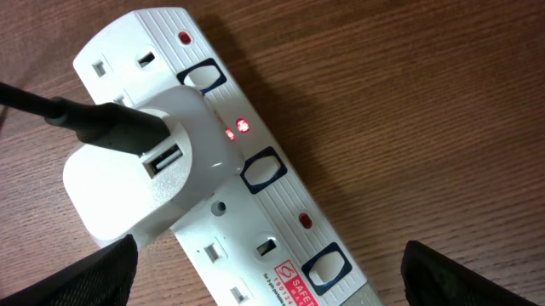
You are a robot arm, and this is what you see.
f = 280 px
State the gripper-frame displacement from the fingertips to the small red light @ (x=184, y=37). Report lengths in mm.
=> left: 44 millimetres, up: 66 millimetres, forward: 80 millimetres
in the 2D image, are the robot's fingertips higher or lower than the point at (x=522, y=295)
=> higher
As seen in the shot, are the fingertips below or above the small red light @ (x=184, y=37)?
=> below
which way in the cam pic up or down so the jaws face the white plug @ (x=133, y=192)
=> up
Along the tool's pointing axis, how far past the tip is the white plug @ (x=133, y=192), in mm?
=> approximately 14 millimetres
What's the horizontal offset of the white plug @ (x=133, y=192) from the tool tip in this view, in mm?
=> left: 50 millimetres
